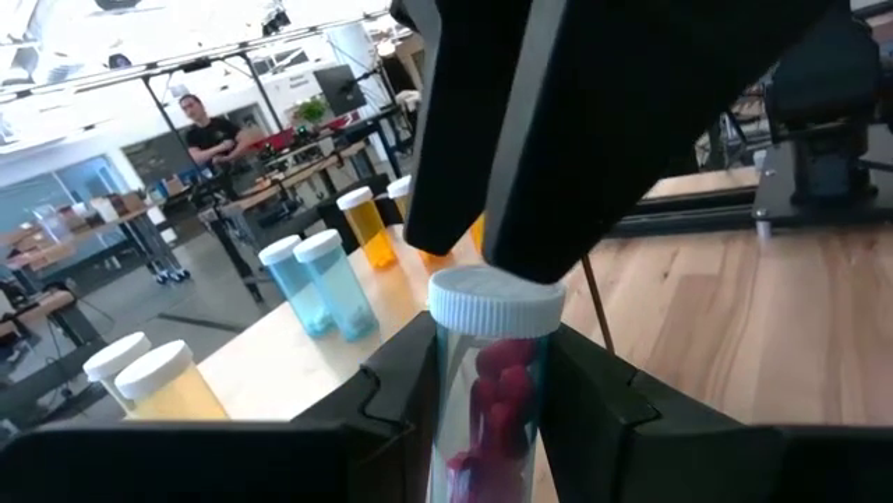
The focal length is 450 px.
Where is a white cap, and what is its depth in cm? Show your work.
Location: (489, 305)
Endpoints: (429, 292), (561, 314)
Span in pixels = sqrt((561 - 429)^2 + (314 - 292)^2) = 134 px
True span ≈ 2.6 cm
Distance from the camera = focal length * true span / span in pixels = 450 * 2.6 / 134 = 8.7 cm
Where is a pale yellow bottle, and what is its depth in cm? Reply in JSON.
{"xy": [162, 383], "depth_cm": 16.6}
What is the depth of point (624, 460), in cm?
6.1
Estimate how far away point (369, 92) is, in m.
4.498
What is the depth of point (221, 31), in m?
4.635
